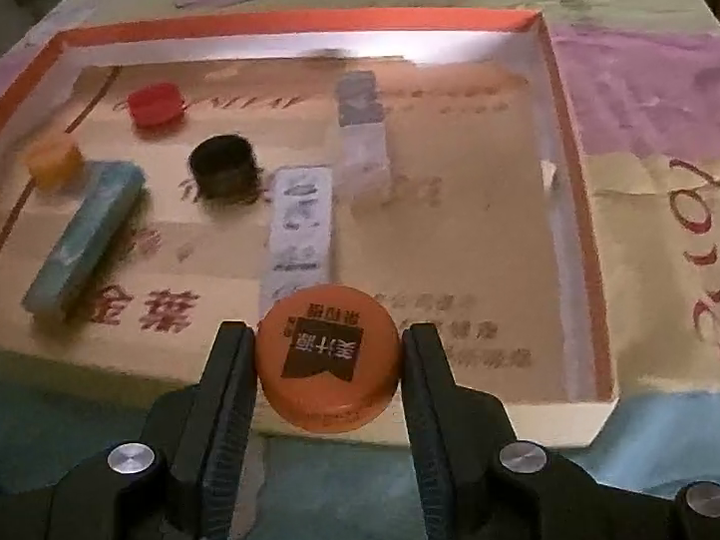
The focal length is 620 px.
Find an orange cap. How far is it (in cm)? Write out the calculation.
Location: (324, 345)
Endpoints: (328, 284), (328, 431)
Size in the image = 431 − 284 = 147 px
True size ≈ 3.0 cm
Depth = focal length × true size ÷ size in the image = 620 × 3.0 ÷ 147 = 12.7 cm
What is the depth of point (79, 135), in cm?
31.9
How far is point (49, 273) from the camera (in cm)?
23.4
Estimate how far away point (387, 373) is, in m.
0.11
